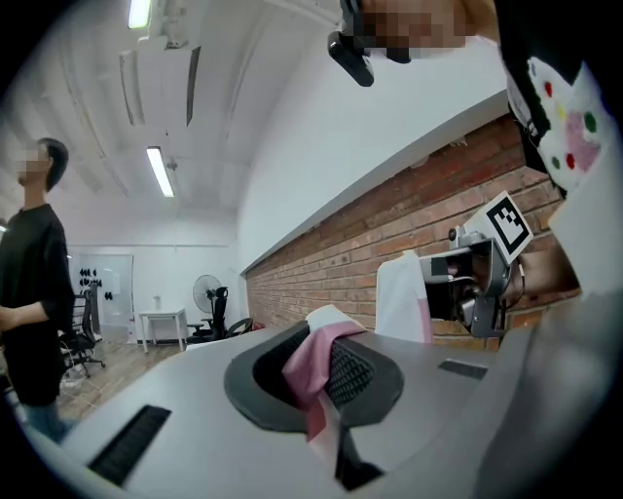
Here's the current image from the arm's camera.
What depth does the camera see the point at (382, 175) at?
45 centimeters
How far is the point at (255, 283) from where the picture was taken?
241 centimeters
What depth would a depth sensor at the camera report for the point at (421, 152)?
34 centimeters
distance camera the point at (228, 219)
347 centimeters
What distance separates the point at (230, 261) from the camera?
330 centimeters
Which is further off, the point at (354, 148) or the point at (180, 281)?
The point at (180, 281)
